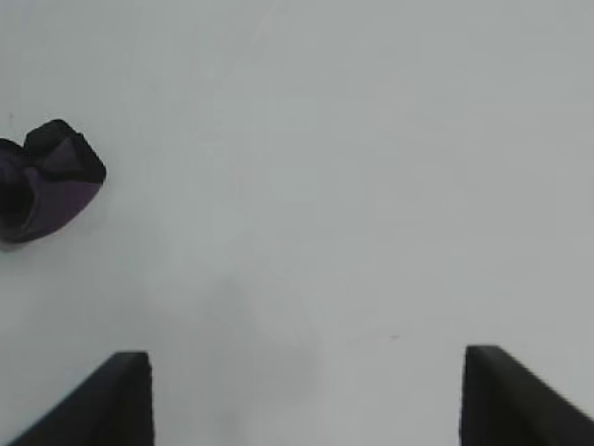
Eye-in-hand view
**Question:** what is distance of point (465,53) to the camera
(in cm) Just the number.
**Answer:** 51.7

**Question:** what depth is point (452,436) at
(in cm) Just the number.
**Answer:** 34.3

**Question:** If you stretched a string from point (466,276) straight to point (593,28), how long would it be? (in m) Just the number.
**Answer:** 0.243

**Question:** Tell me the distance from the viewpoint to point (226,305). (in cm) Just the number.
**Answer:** 40.0

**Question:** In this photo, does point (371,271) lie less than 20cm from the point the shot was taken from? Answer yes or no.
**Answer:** No.

